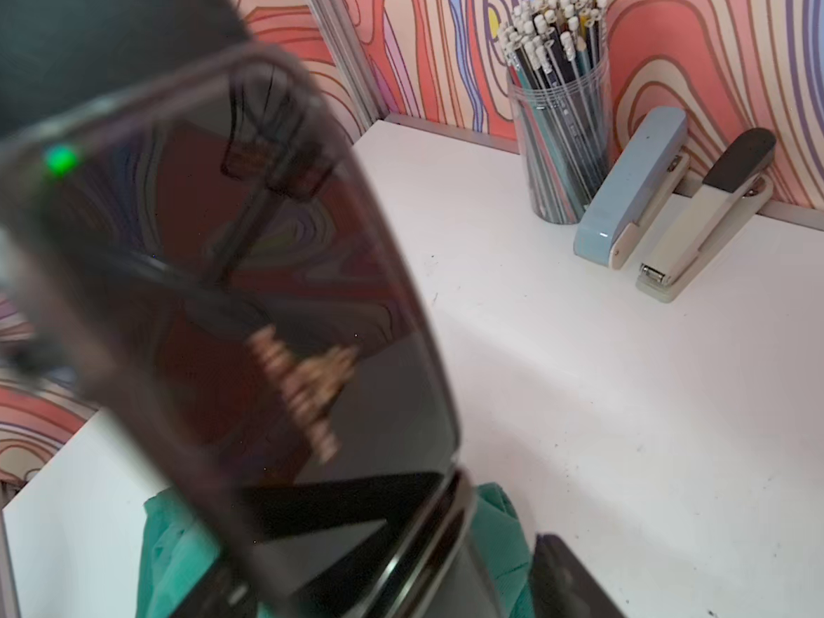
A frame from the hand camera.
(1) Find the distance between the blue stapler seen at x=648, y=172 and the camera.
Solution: 423 millimeters
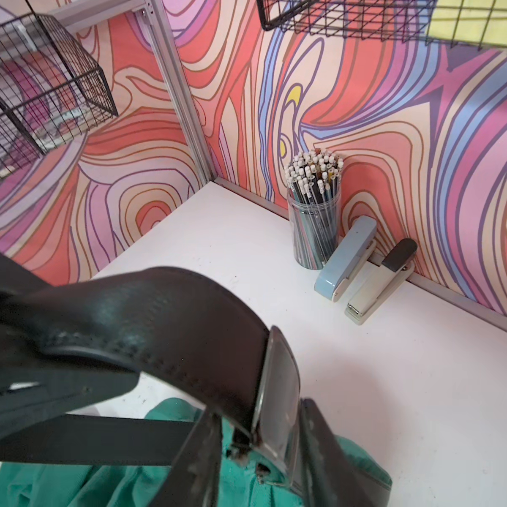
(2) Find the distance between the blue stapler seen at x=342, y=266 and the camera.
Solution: 469 millimeters
